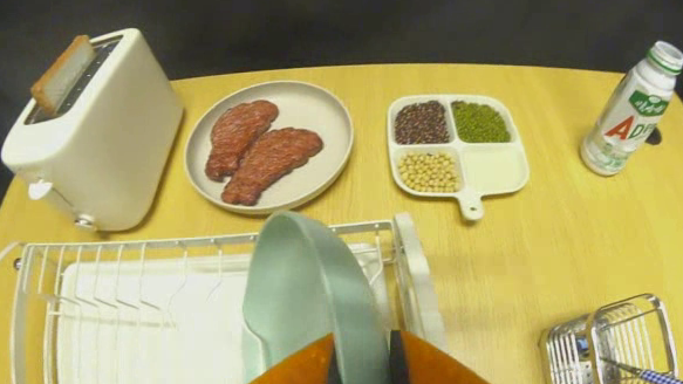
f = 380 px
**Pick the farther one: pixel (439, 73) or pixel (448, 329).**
Pixel (439, 73) is deeper.

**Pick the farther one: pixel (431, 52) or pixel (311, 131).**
Pixel (431, 52) is deeper.

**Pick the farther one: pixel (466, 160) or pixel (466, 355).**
Pixel (466, 160) is deeper.

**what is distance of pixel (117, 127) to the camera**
Close to 34.5 cm.

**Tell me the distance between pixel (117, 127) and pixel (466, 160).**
Roughly 37.4 cm.

